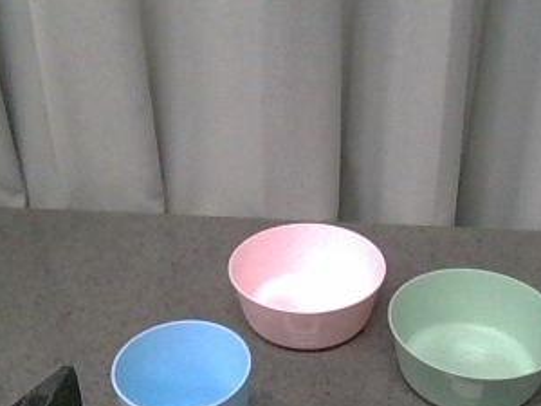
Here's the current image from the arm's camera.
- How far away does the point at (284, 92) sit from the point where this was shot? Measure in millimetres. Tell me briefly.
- 636 mm from the camera.
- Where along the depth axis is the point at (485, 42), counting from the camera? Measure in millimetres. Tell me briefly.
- It's about 636 mm away.
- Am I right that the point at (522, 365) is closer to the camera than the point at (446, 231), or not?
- yep
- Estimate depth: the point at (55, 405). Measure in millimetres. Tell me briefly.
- Depth: 90 mm.
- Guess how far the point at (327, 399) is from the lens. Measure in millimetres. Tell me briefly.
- About 485 mm from the camera.
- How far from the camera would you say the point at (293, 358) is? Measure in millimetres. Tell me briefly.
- Approximately 524 mm.
